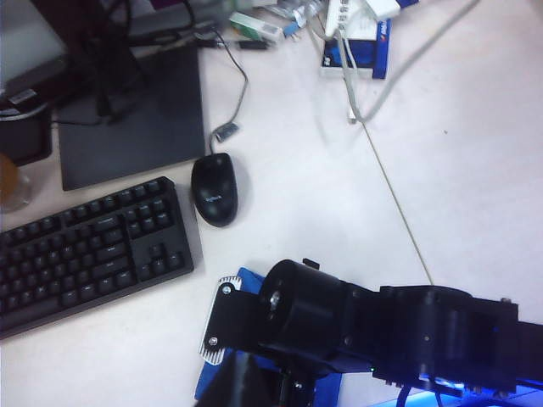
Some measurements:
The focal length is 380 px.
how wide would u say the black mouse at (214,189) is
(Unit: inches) 2.4 inches
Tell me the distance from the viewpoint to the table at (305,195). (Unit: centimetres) 52.8 centimetres
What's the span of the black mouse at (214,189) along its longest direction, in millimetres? 104 millimetres
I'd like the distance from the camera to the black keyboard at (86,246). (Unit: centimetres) 50.5 centimetres
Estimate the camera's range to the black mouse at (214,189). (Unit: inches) 20.2 inches
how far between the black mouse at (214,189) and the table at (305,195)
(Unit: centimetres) 12.5 centimetres
